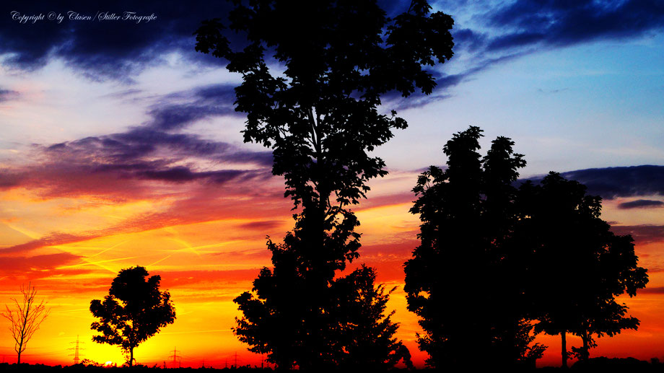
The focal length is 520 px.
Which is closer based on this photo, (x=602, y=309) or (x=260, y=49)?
(x=260, y=49)

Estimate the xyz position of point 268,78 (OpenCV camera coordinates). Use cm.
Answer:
(-285, -484, 2334)

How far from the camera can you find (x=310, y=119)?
76.2 feet

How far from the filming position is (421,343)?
3922 cm

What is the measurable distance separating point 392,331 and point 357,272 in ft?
66.1

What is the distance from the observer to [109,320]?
57906 mm

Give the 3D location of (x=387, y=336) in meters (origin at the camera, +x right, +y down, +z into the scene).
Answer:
(4.12, 11.19, 38.97)

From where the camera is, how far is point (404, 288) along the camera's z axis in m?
40.1

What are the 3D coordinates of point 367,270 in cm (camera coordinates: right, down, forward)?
(155, 364, 2272)

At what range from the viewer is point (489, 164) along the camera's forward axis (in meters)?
41.7

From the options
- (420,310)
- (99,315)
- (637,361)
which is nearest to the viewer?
(637,361)

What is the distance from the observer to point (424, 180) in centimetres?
4203

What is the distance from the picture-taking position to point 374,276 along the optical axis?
81.1 feet

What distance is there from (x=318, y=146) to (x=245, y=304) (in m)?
8.05

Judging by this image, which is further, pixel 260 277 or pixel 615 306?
pixel 615 306

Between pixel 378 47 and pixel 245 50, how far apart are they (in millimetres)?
5928

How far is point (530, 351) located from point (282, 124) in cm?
2790

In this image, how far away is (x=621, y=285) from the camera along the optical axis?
46.5 m

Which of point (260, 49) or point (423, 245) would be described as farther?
point (423, 245)

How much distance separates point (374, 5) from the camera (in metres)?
21.8

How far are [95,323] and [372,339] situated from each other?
3514cm

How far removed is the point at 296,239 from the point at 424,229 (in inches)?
799

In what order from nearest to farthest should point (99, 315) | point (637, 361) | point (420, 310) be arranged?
point (637, 361) → point (420, 310) → point (99, 315)
